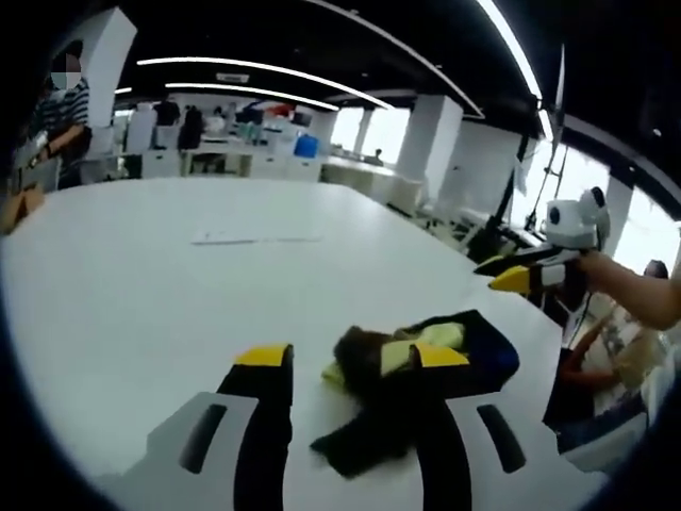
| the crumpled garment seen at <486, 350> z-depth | 21.1 cm |
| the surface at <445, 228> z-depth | 290.6 cm |
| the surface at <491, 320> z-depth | 37.5 cm |
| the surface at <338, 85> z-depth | 428.7 cm |
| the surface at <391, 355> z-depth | 18.5 cm |
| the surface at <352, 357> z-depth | 18.6 cm |
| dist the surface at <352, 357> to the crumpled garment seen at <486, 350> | 16.1 cm |
